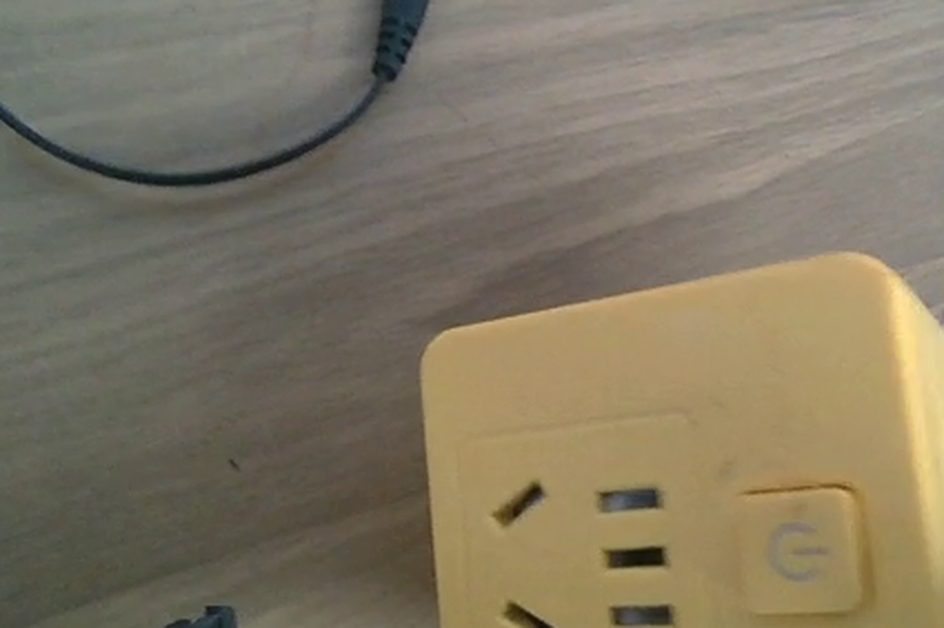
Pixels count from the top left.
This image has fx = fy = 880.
[request] What's the minimum gripper opening that fits around the small button @ <802, 531>? (Unit: mm) No need to be exact. Just the number.
[reply] 11
[request] How far back from the lens is the socket @ <718, 613>? (Unit: mm) No need to be exact. Just the number.
[reply] 85
[request] Tell me the distance from the viewpoint to the small button @ <802, 531>. (Unit: mm) No need to be exact. Just the number.
[reply] 80
